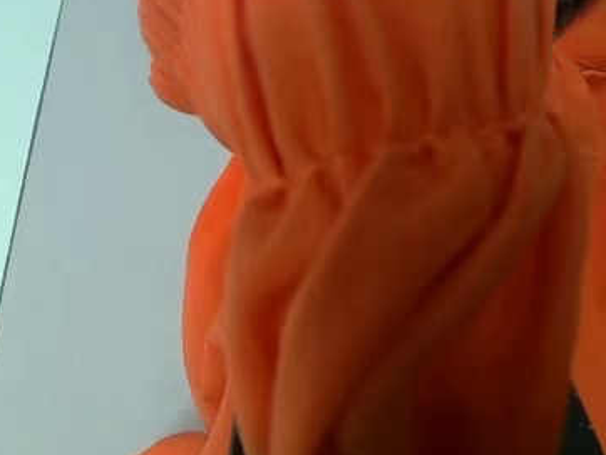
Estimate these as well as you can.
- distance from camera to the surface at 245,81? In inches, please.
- approximately 2.8 in
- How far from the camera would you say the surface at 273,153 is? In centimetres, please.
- approximately 7.2 cm
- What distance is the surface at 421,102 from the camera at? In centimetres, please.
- approximately 6.6 cm
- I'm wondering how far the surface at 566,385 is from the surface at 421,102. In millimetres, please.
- approximately 36 mm
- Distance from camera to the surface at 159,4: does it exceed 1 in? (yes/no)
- yes
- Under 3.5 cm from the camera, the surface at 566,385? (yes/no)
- no
